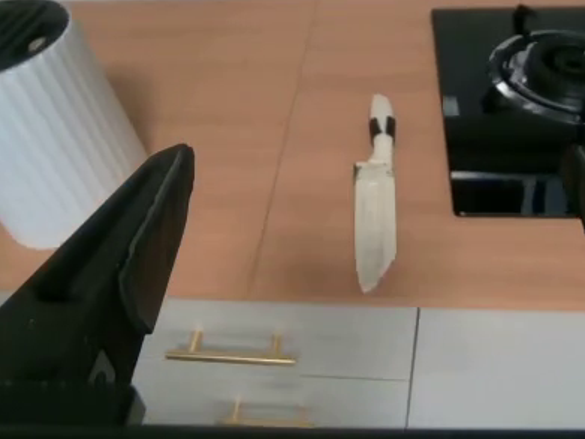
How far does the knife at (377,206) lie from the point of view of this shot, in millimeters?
450 mm.

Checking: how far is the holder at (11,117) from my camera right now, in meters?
0.39 m.

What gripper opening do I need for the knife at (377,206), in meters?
0.04 m.

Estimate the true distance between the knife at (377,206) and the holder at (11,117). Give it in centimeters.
31 cm.

